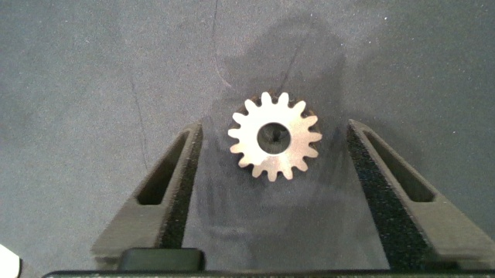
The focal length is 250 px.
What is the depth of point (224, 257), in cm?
16.7
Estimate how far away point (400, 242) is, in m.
0.08
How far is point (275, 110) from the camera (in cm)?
11.6
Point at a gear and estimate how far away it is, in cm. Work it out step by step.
Pixel: (274, 126)
Edge pixels: (230, 136), (321, 136)
Span in pixels = 321 - 230 = 91 px
Physical span ≈ 4.3 cm
Depth = focal length · physical span / span in pixels = 250 · 4.3 / 91 = 11.8 cm
